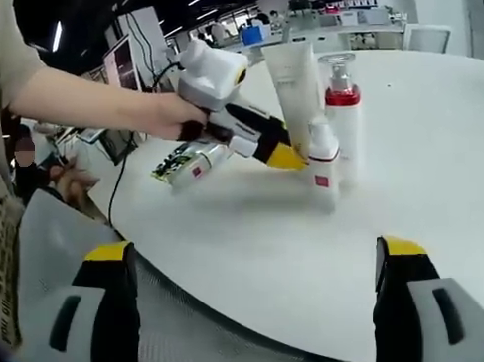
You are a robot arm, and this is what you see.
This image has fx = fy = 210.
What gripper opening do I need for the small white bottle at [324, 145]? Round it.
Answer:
My estimate is 3 centimetres.
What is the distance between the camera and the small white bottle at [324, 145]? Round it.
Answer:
Around 19 centimetres.
